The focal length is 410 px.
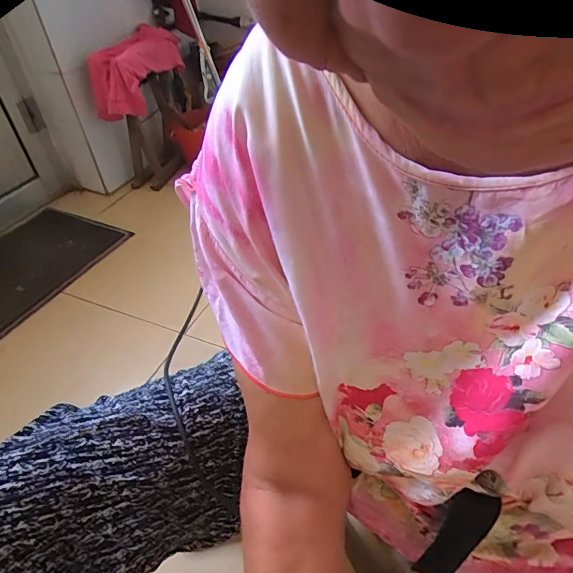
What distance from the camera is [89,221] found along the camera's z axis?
1268mm

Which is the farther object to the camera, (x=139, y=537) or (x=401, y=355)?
(x=139, y=537)

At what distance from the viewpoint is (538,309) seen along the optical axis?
0.20 metres

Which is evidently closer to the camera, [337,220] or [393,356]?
[337,220]

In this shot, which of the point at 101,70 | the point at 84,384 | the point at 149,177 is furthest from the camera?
the point at 149,177

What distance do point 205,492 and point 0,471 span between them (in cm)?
17.8

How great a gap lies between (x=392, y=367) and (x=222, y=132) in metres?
0.18

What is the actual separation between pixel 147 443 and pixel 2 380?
879 millimetres

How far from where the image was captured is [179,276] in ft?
5.04

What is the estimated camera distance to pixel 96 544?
34.9cm

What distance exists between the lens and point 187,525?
0.40m

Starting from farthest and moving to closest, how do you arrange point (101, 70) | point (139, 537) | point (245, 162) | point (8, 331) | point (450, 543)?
point (101, 70)
point (8, 331)
point (139, 537)
point (450, 543)
point (245, 162)

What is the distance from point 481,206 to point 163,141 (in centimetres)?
145.5

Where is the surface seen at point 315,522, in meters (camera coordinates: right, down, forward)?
(0.023, 0.183, 0.315)

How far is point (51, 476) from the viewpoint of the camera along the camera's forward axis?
1.115ft

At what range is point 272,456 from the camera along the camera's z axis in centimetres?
30.9

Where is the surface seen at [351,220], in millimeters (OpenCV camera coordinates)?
(34, -35, 216)

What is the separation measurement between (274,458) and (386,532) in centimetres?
16.5

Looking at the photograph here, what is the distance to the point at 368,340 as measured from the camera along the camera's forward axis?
0.25 m

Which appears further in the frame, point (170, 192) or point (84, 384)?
point (170, 192)

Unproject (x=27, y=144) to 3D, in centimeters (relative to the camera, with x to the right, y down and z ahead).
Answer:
(-72.9, -40.0, 114.5)

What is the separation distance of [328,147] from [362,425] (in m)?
0.20

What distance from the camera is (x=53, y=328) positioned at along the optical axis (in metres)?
1.11
